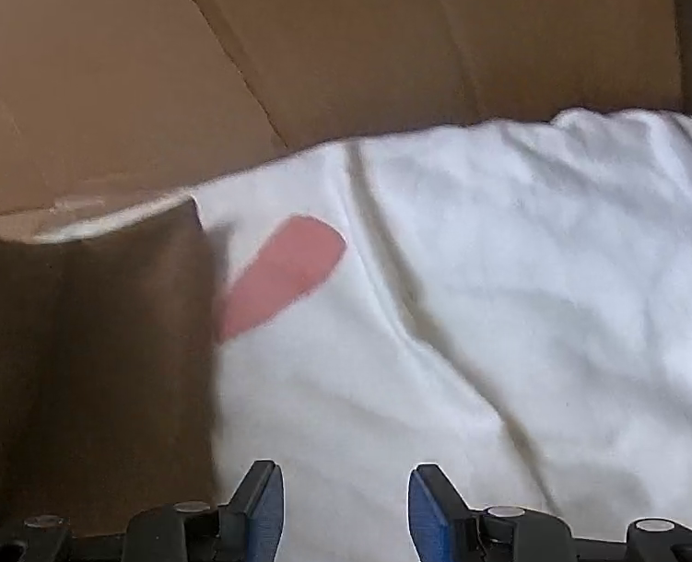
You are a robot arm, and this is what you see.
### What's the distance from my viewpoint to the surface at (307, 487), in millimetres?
226 millimetres from the camera.

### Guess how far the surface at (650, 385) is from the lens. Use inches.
The camera is 8.2 inches from the surface at (650, 385).

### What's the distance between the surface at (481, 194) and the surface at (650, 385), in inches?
I'd say 4.6 inches.

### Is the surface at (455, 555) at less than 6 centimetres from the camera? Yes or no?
no

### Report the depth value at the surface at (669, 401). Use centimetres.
Depth: 20.2 centimetres.

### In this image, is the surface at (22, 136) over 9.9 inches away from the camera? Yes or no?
yes

